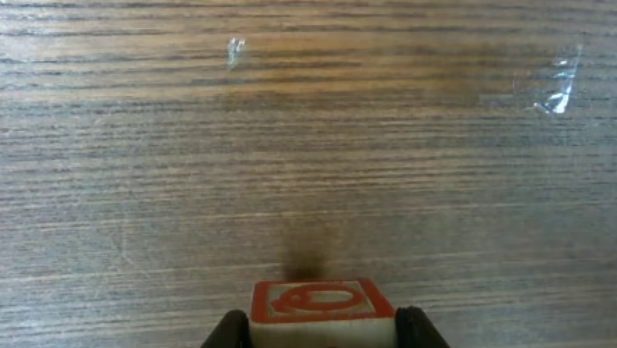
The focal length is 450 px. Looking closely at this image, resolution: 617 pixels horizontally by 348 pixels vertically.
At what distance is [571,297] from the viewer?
0.137 meters

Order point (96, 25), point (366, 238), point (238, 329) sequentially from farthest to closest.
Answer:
point (366, 238), point (96, 25), point (238, 329)

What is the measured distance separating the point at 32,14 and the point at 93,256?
0.198 feet

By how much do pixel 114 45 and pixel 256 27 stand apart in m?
0.033

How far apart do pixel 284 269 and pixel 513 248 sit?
6.7cm

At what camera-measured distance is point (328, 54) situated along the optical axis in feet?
0.364

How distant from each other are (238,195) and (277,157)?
0.014 metres

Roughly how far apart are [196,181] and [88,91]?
3.3 centimetres

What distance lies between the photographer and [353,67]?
112 millimetres

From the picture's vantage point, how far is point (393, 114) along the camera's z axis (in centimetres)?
11.6

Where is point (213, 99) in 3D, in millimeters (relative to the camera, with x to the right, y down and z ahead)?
(-23, -18, 112)

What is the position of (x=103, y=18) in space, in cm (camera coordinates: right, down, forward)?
(-4.7, -3.6, 10.5)

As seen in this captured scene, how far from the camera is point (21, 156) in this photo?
112 millimetres

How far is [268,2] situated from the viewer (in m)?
0.107

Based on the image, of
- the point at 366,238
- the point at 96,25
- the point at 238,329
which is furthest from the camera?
the point at 366,238

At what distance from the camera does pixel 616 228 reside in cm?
13.1

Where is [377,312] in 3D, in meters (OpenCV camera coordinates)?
(0.013, 0.026, 0.086)

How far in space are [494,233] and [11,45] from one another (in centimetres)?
13.2

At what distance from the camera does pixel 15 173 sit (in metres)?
0.113

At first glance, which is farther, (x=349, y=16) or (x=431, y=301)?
(x=431, y=301)

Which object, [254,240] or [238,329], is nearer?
[238,329]

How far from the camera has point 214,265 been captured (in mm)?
124
